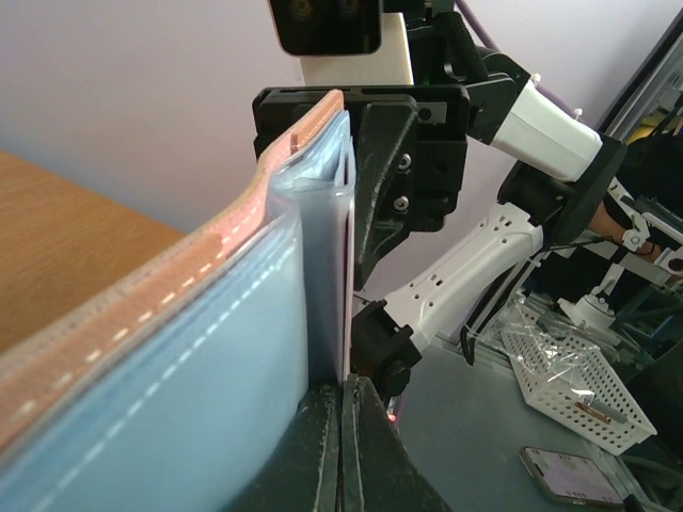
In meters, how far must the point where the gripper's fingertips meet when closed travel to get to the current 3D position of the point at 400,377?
0.373

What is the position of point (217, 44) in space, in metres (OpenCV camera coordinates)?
(-0.190, -0.328, 0.651)

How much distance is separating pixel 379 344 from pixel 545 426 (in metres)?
0.460

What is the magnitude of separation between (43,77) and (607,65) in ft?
2.961

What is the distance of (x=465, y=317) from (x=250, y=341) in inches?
31.78

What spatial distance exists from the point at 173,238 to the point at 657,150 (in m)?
0.761

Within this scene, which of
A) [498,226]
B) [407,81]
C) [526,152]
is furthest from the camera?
[498,226]

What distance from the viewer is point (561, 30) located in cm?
62.1

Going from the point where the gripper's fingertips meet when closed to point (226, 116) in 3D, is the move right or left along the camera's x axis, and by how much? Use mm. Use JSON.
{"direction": "left", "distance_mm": 185}

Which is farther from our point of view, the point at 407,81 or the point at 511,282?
the point at 511,282

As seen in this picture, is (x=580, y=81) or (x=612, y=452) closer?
(x=580, y=81)

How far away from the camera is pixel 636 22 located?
2.016 ft

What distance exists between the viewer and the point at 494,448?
0.604 metres

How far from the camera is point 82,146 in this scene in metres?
0.718

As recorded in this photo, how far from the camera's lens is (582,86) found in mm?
651

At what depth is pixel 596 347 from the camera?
0.906 meters

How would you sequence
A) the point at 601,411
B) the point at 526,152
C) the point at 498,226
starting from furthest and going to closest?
the point at 601,411 → the point at 498,226 → the point at 526,152

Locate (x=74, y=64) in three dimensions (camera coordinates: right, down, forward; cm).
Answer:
(-42.8, -30.6, 67.1)

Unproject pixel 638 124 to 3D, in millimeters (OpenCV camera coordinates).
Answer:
(470, -201, 647)

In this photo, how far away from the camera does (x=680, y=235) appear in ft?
1.836

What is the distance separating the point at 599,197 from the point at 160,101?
650 mm

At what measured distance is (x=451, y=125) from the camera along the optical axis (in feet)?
0.622

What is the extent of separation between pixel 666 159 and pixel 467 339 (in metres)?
0.433

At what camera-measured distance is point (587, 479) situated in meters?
0.614

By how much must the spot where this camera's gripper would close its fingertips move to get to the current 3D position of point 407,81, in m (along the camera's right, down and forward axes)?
(0.032, -0.115, 0.101)

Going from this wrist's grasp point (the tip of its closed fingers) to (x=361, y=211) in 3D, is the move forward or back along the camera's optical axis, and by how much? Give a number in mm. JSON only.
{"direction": "forward", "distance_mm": 49}
